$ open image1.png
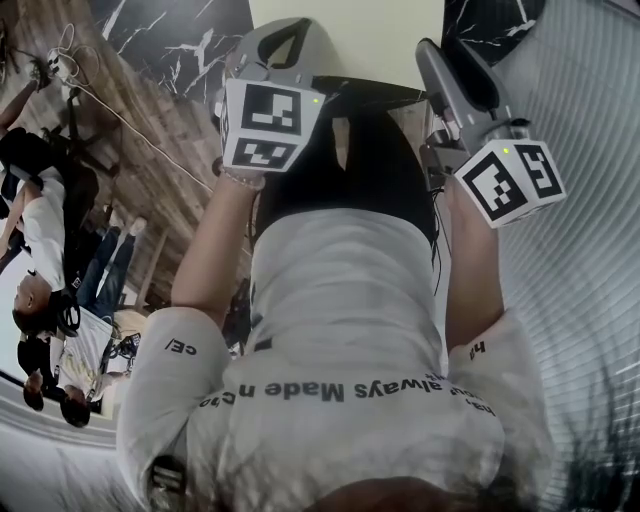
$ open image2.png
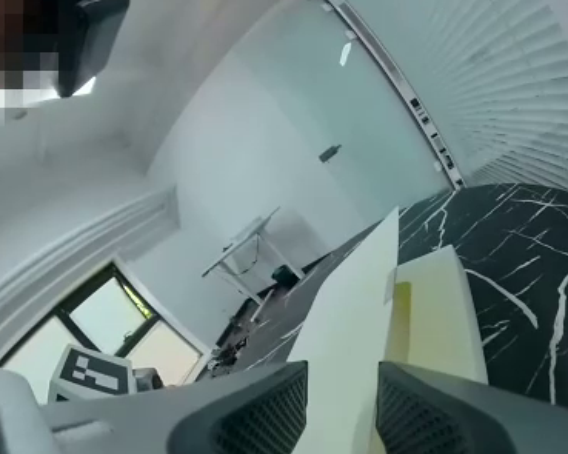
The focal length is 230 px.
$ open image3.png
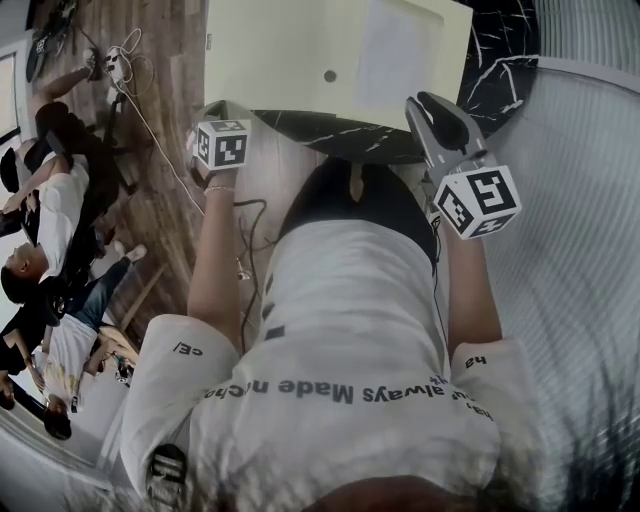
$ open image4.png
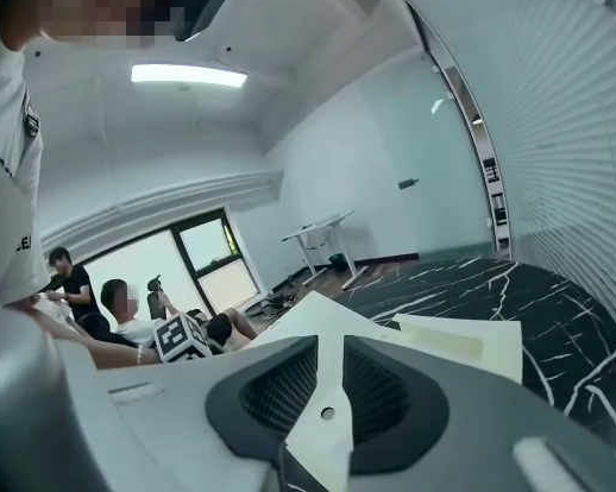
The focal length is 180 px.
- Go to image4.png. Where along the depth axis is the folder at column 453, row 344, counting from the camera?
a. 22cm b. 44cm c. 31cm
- a
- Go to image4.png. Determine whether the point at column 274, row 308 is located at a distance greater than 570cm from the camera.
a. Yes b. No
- b
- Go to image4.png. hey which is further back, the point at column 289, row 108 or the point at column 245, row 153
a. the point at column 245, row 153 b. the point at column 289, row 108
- a
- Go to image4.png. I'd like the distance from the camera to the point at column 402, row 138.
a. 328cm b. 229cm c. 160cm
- c
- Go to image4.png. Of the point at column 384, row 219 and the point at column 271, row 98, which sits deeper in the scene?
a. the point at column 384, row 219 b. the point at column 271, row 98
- b
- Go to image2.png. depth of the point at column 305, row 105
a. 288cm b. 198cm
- b
